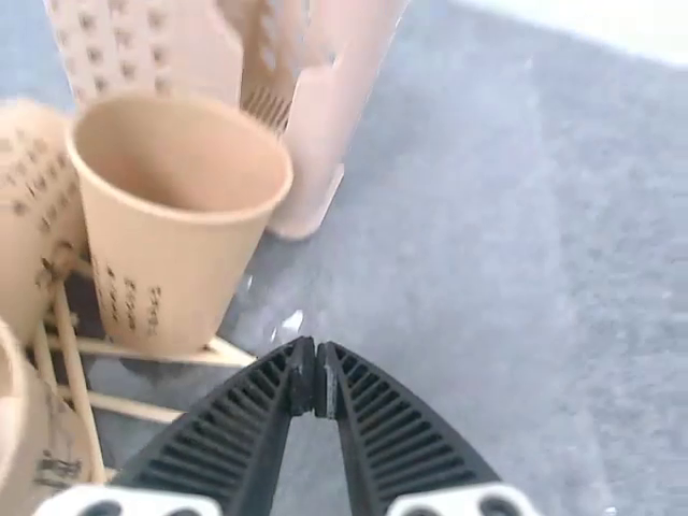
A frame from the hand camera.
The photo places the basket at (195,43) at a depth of 18.6 cm.
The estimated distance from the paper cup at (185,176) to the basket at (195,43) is 5.6 cm.
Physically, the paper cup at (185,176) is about 10.1 cm in length.
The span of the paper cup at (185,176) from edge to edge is 6.9 cm.
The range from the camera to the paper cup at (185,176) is 21.5 cm.
